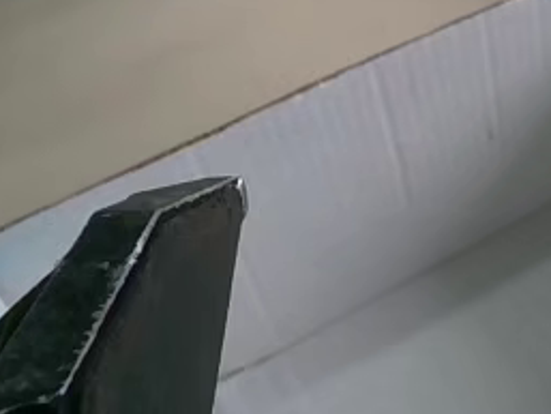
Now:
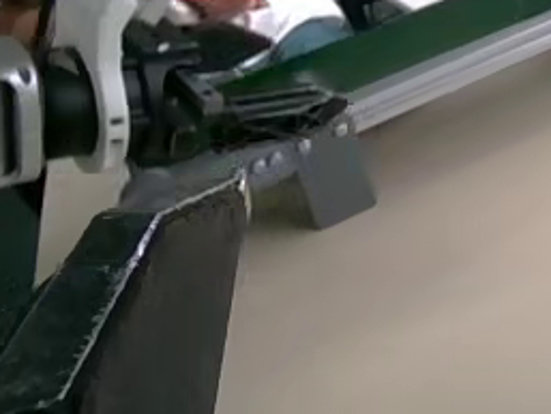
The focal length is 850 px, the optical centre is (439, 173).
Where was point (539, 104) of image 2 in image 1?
out of view
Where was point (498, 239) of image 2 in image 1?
out of view
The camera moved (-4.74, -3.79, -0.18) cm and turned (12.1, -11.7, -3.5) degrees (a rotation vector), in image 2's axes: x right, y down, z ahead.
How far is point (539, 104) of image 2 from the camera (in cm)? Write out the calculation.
Match in image 1: out of view, so can't triangulate
Depth ≈ 50.7 cm
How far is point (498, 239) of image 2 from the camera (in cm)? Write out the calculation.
Match in image 1: out of view, so can't triangulate
Depth ≈ 41.1 cm
